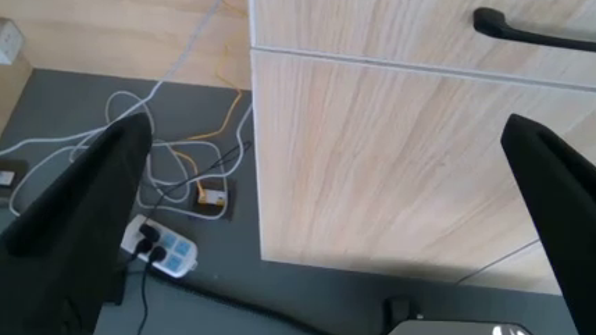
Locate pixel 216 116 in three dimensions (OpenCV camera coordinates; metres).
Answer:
(-0.205, -0.129, 1.142)

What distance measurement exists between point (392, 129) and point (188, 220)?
2.287 feet

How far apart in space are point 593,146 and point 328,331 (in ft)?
2.207

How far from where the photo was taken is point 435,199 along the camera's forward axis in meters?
0.616

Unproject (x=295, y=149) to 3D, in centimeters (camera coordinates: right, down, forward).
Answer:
(-0.3, -2.1, 52.0)

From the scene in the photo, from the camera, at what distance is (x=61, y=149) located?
108.7cm

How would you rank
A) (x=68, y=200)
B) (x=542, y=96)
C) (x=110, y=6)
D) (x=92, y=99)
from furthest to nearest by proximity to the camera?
(x=92, y=99) → (x=110, y=6) → (x=542, y=96) → (x=68, y=200)

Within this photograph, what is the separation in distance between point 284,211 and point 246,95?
0.539m

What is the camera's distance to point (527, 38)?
0.312 meters

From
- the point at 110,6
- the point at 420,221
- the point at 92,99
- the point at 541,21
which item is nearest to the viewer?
the point at 541,21

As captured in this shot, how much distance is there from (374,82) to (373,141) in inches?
4.10

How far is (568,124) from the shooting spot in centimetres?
42.7

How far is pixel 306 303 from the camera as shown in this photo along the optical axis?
0.995 metres

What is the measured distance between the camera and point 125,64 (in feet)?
3.700

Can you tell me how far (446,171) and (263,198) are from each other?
0.846 ft

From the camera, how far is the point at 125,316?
0.966 meters

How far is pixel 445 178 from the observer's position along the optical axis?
1.821 ft

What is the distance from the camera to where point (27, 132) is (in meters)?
1.098

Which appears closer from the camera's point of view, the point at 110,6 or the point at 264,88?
the point at 264,88

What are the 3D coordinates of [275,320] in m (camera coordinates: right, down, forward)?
(-0.047, 0.318, 0.978)

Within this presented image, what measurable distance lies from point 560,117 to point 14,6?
1.075m

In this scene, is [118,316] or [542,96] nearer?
[542,96]

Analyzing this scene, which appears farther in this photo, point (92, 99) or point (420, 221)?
point (92, 99)
